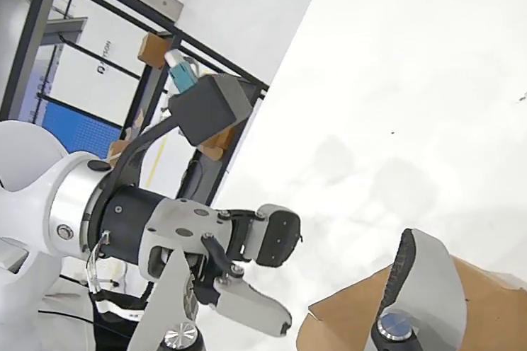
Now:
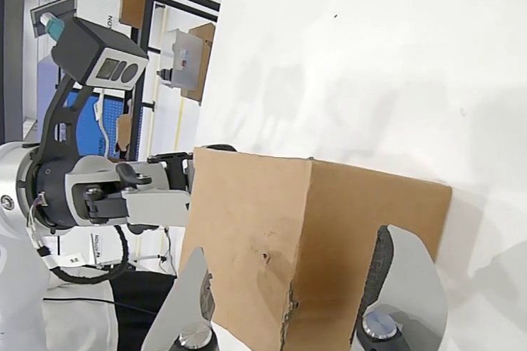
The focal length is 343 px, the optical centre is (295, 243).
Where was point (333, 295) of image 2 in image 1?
hidden
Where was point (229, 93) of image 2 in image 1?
[274, 158]
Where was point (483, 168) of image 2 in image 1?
[500, 260]
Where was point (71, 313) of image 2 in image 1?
[50, 328]
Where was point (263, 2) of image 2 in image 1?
[322, 99]
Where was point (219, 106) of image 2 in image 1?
[259, 165]
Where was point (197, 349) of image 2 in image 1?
on the gripper
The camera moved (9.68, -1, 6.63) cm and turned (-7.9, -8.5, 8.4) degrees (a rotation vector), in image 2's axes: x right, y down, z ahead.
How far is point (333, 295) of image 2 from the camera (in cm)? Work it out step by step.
Same point in image 1: hidden, so can't triangulate
Estimated depth ≈ 13.9 cm
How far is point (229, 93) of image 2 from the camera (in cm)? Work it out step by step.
Same point in image 1: (274, 158)
Lens distortion: small
Without the rotation = (274, 158) rotated by (7.9, 8.5, -8.4) degrees = (309, 106)
Shift in x = 309 - 229 = 80 px
Pixels from centre = 309 - 295 = 14 px
Depth = (focal length · move right - pixels from centre · move ahead) / shift = (343 · 9.68 - 14 · 6.63) / 80 = (3320.24 - 92.82) / 80 = 3227.42 / 80 = 40.3 cm
